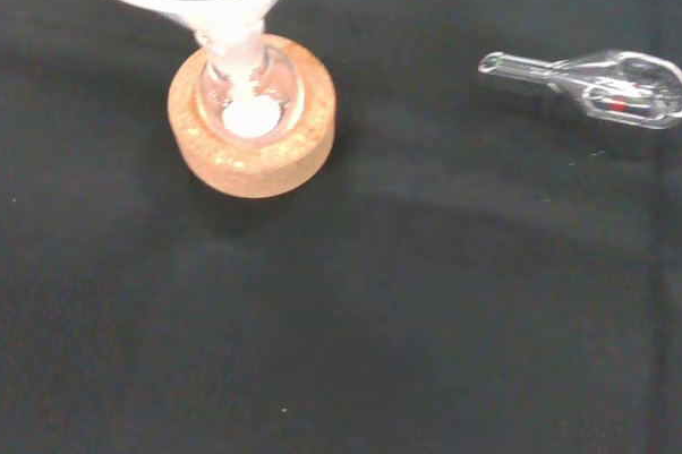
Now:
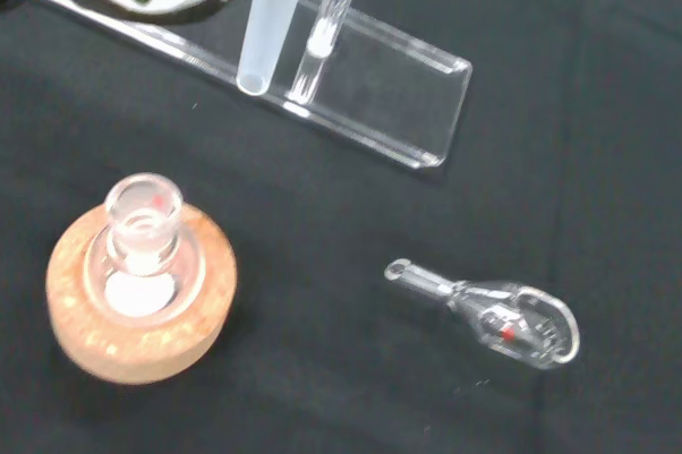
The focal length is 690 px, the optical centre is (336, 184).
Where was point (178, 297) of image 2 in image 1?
[285, 115]
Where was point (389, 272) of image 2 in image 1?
[482, 66]
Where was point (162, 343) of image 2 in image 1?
[281, 153]
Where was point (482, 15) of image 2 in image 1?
out of view
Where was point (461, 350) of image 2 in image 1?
[569, 127]
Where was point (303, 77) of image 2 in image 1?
out of view
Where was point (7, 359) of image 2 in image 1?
[154, 195]
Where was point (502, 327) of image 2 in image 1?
[610, 97]
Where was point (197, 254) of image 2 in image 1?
[294, 75]
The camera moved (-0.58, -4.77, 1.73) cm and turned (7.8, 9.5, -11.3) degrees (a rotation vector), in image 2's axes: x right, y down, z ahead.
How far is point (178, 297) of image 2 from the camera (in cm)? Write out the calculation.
Match in image 1: (285, 115)
Lens distortion: small
Corrected for the turn = (285, 115) rotated by (-7.8, -9.5, 11.3) degrees = (174, 188)
Disparity in y = 188 - 297 = -109 px
Pixels from centre = 188 - 184 = 4 px
Depth = (focal length * move down - pixels from centre * move ahead) / disparity = (690 * (-4.77) - 4 * 1.73) / (-109) = (-3291.3 - 6.92) / (-109) = -3298.22 / (-109) = 30.3 cm
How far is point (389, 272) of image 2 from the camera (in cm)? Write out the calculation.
Match in image 1: (482, 66)
Lens distortion: small
Corrected for the turn = (482, 66) rotated by (-7.8, -9.5, 11.3) degrees = (375, 181)
Disparity in y = 181 - 272 = -91 px
Pixels from centre = 181 - 184 = -3 px
Depth = (focal length * move down - pixels from centre * move ahead) / disparity = (690 * (-4.77) - (-3) * 1.73) / (-91) = (-3291.3 - (-5.19)) / (-91) = -3286.11 / (-91) = 36.1 cm
